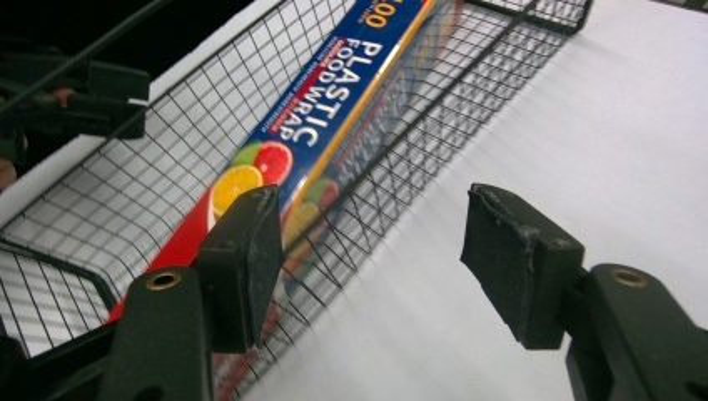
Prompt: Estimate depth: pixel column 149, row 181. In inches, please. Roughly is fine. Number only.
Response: 11

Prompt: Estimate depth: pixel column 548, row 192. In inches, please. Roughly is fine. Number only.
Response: 8

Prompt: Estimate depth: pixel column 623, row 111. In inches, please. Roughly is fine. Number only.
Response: 9

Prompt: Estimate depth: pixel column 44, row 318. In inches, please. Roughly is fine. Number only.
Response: 9

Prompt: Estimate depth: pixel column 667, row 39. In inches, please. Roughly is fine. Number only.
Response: 10

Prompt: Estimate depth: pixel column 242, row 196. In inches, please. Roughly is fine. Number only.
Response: 4

